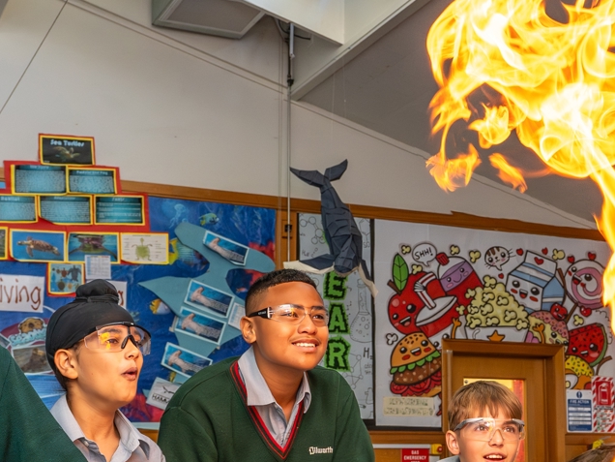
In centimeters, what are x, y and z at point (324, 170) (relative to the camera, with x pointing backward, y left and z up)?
(-811, -14, 43)

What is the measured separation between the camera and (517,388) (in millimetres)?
8273

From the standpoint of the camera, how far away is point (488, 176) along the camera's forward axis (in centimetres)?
853

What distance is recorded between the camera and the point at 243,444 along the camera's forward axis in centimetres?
305

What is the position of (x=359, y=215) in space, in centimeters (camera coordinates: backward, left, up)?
(-809, -39, 11)

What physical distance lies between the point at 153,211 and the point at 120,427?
459 cm

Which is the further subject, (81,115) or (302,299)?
(81,115)

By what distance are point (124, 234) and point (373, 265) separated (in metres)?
1.77

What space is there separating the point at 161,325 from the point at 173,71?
1846 millimetres

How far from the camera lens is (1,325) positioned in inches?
280

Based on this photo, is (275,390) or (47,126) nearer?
(275,390)

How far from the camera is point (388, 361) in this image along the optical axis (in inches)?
311

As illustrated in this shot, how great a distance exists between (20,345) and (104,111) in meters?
1.69

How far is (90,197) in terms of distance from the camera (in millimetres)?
7474

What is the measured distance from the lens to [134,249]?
748cm

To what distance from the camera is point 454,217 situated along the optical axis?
8.39 meters

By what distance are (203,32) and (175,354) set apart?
2310 millimetres

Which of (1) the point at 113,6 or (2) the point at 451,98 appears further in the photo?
(1) the point at 113,6

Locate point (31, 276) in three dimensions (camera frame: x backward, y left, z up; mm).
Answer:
(-7266, 1722, -298)

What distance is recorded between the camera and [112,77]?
784cm

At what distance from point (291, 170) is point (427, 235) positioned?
1156 millimetres
